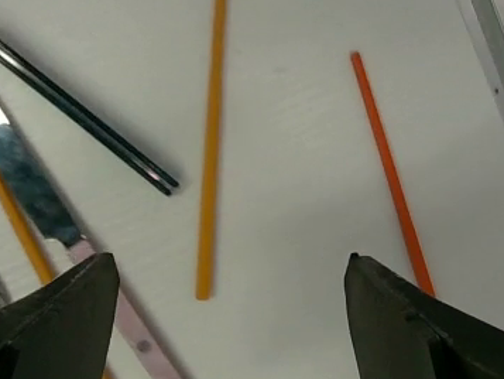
Which side edge of the image is the yellow-orange handle at [30, 243] close to, right or left?

left

If I pad the canvas so the yellow-orange handle at [30, 243] ends up centred, which side needs no padding, left or right?

right

Sideways bump of the orange stick at [412, 246] with the gripper: leading edge is right or left, camera view?

right

